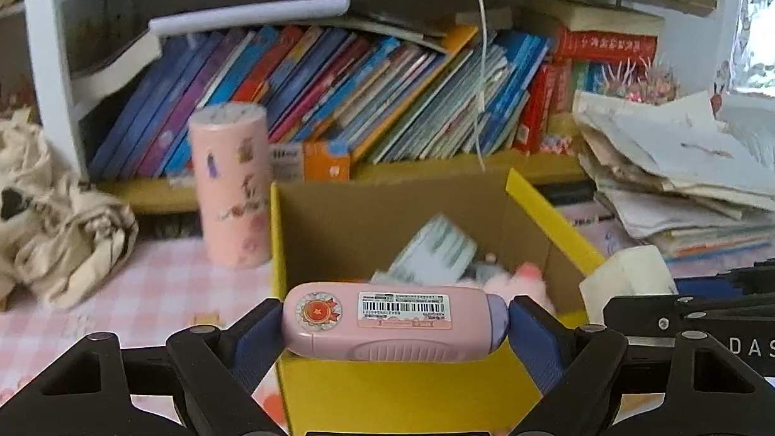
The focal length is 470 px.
Which is the smaller object in reality, the pink oblong case at <391, 327> or the pink cylinder?
A. the pink oblong case
B. the pink cylinder
Answer: A
Going by the image alone, is the yellow cardboard box at <398, 387> on the right or the left of the pink cylinder?
A. left
B. right
Answer: B
Horizontal direction for moving the pink oblong case at <391, 327> to the pink cylinder? (left/right)
A. right
B. left
Answer: B
Hey, can you tell me whether the pink cylinder is closer to the camera or farther from it than the yellow cardboard box at <398, 387>?
A. farther
B. closer
Answer: A
To drag the pink cylinder across to the yellow cardboard box at <398, 387>, does it go up or down in the image?
A. down
B. up
Answer: A
